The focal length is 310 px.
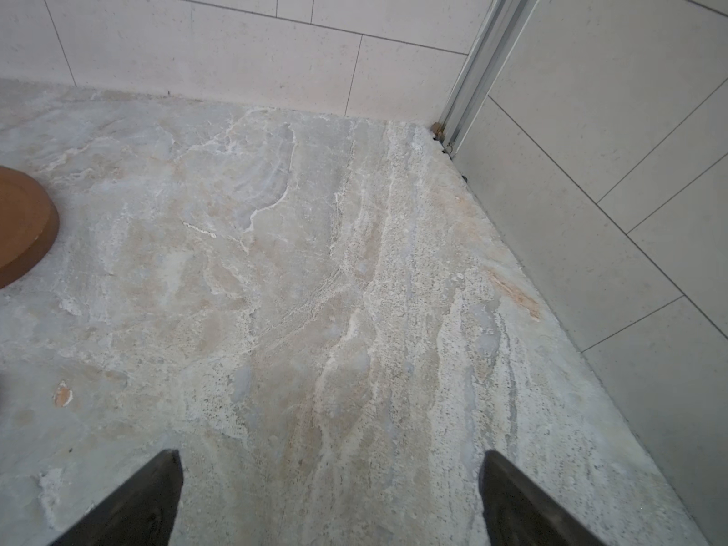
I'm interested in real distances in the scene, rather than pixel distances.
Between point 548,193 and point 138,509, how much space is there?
0.409 m

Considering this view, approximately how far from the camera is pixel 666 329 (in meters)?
0.275

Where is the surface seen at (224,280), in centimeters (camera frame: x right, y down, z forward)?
(-9.8, 0.6, 20.1)

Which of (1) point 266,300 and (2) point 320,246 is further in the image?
(2) point 320,246

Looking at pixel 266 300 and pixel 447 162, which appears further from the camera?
pixel 447 162

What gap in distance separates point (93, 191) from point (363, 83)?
0.325 meters

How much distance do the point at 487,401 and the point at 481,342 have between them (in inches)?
1.67

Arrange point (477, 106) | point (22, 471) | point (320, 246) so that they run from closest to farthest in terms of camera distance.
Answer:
point (22, 471), point (320, 246), point (477, 106)

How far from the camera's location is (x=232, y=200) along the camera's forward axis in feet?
0.824

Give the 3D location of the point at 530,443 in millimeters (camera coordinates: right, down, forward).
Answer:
(101, 100, 200)

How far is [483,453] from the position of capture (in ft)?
0.608

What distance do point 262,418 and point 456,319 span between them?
0.516 ft

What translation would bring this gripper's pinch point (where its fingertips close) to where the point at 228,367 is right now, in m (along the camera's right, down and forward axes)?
(-0.065, -0.005, 0.076)

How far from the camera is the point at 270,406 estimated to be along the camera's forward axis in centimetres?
16.0

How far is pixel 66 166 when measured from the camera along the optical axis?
0.221 m

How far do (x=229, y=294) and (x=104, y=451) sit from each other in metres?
0.101

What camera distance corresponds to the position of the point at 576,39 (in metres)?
0.345

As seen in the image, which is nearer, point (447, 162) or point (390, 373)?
point (390, 373)

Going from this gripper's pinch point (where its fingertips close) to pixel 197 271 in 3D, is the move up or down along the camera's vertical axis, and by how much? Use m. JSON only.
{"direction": "up", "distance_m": 0.057}

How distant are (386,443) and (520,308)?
0.166 metres

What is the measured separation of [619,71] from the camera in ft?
1.020

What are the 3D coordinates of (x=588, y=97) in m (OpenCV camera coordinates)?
(0.206, -0.152, 0.333)

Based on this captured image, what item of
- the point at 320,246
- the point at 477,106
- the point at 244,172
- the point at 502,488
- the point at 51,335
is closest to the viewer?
the point at 502,488

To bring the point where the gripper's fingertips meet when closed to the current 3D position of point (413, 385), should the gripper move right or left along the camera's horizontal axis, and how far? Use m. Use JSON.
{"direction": "right", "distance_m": 0.044}

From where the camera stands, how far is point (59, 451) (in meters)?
0.117

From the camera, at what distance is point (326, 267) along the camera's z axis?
9.33 inches

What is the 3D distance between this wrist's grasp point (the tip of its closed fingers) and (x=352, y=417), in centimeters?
8.5
